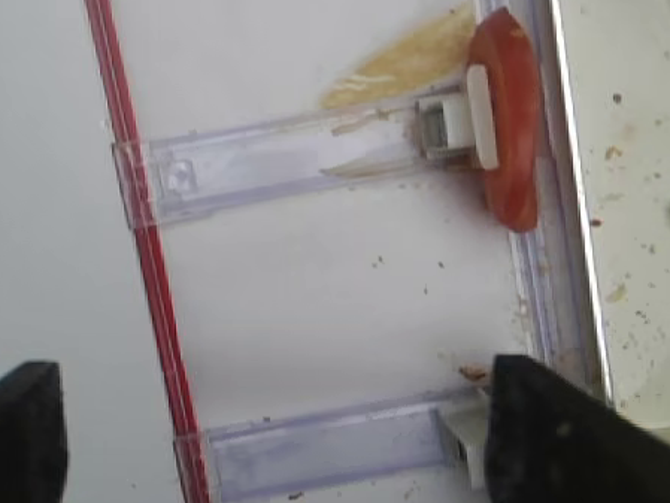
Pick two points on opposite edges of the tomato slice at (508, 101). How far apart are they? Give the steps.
Real size ≈ 8.8 cm
Edges: (497, 11), (524, 231)
Size in pixels = √((524 − 497)² + (231 − 11)²) = 222 px
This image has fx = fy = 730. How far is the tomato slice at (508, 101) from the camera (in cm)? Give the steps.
Depth = focal length × real size ÷ size in pixels = 730 × 8.8 ÷ 222 = 28.9 cm
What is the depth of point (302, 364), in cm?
33.4
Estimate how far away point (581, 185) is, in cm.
31.7
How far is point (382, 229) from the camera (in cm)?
32.7
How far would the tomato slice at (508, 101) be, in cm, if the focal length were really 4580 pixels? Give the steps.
Depth = focal length × real size ÷ size in pixels = 4580 × 8.8 ÷ 222 = 181.5 cm
